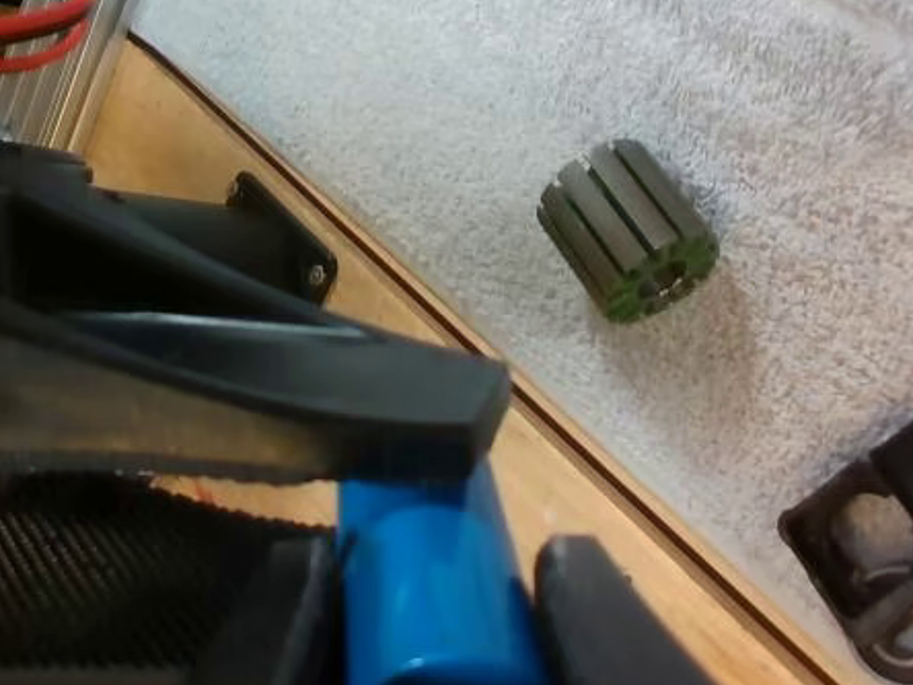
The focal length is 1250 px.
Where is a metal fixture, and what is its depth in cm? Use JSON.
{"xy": [632, 237], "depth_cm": 36.0}
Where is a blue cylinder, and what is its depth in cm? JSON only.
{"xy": [439, 618], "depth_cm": 10.1}
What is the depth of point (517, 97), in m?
0.443
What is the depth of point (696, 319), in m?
0.384
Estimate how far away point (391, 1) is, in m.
0.496
